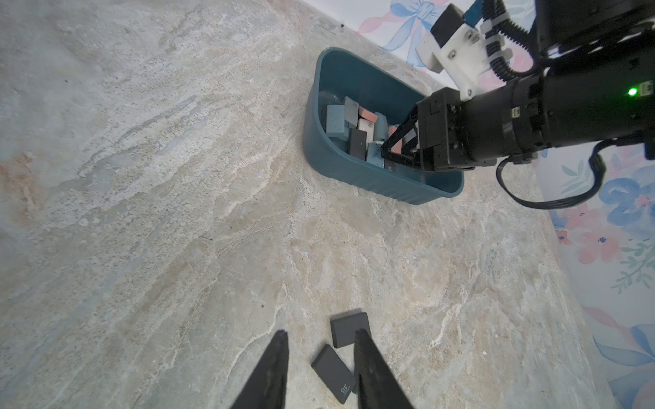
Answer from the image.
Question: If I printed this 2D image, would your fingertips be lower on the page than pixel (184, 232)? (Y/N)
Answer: Y.

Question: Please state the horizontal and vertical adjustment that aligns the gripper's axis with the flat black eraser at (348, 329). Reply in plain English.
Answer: In the gripper frame, pointing the fingers straight at the flat black eraser at (348, 329) calls for a shift of 0.027 meters to the right and 0.131 meters down.

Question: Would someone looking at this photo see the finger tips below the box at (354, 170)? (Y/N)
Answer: Y.

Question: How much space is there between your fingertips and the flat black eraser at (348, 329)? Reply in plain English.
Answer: The separation between the fingertips and the flat black eraser at (348, 329) measures 0.168 meters.

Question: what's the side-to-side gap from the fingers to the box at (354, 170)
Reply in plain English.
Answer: To line the gripper up with the box at (354, 170), it needs to move 0.037 meters to the right.

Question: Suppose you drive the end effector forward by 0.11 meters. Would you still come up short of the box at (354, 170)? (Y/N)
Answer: Y

